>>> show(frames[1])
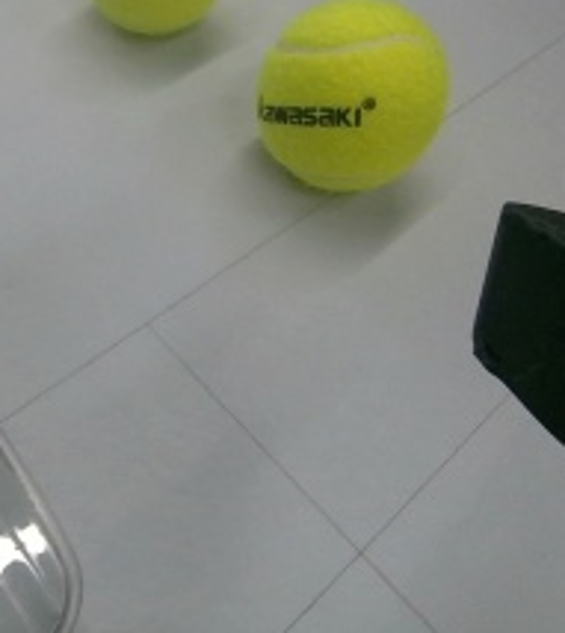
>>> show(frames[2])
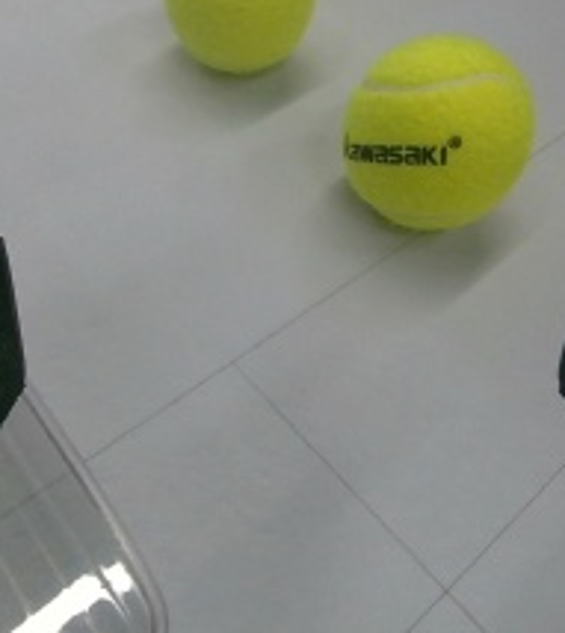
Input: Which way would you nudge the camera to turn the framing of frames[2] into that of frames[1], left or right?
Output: right
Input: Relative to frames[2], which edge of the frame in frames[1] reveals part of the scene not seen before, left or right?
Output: right
